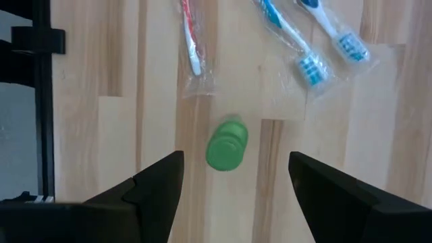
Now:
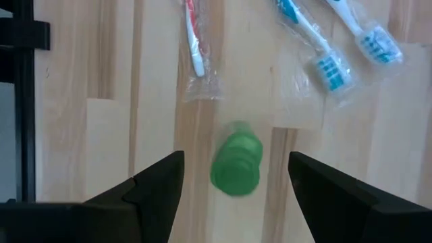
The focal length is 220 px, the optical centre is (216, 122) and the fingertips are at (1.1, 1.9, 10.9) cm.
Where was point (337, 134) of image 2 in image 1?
[318, 124]
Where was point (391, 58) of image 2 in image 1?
[361, 57]
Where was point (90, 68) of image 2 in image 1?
[101, 69]
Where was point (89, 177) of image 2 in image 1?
[102, 170]
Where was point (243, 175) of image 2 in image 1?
[232, 154]
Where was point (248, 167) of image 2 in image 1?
[236, 148]
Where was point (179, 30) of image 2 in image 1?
[179, 35]
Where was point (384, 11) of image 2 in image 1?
[356, 16]
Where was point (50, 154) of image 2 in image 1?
[67, 147]
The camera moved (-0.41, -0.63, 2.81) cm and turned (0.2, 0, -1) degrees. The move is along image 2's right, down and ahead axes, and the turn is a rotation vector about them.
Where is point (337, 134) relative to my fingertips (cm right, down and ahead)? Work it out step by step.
Match in image 1: (318, 124)
Lens distortion: small
Corrected for the turn = (318, 124) rotated by (-0.2, 0, 1) degrees = (318, 127)
Shift in x = 318 - 337 = -19 px
Pixels from centre = 318 - 216 = 102 px
Depth = (focal length * move right - pixels from centre * move ahead) / shift = (220 * (-0.41) - 102 * 2.81) / (-19) = (-90.2 - 286.62) / (-19) = -376.82 / (-19) = 19.8 cm
Right of the camera ~ 11.1 cm
Down from the camera ~ 1.1 cm
Offset = (right, down, depth) - fingertips = (11.1, 1.1, 19.8) - (1.1, 1.9, 10.9) = (10.0, -0.8, 8.9) cm
Would the fingertips close on that exact spot? no
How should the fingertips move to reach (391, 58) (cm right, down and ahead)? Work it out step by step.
Match in image 1: (361, 57)
Lens distortion: small
Corrected for the turn = (361, 57) rotated by (-0.2, 0, 1) degrees = (362, 60)
Shift in x = 362 - 391 = -29 px
Pixels from centre = 362 - 216 = 146 px
Depth = (focal length * move right - pixels from centre * move ahead) / shift = (220 * (-0.41) - 146 * 2.81) / (-29) = (-90.2 - 410.26) / (-29) = -500.46 / (-29) = 17.3 cm
Right of the camera ~ 14.0 cm
Down from the camera ~ -5.1 cm
Offset = (right, down, depth) - fingertips = (14.0, -5.1, 17.3) - (1.1, 1.9, 10.9) = (12.9, -7.0, 6.4) cm
Would the fingertips close on that exact spot? no
